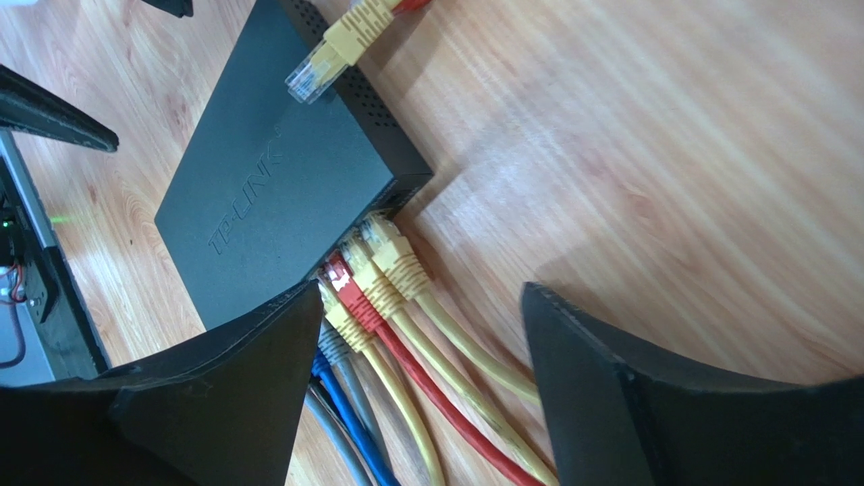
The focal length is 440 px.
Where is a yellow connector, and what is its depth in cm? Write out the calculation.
Position in the image: (355, 31)
Edge pixels: (326, 32), (358, 59)
Size in the image = sqrt((358 - 326)^2 + (59 - 32)^2) = 42 px
Physical size: about 1.3 cm
Distance from the camera = focal length * physical size / size in the image = 440 * 1.3 / 42 = 13.6 cm
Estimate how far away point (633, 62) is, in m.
0.123
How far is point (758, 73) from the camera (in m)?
0.108
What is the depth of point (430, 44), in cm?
16.0
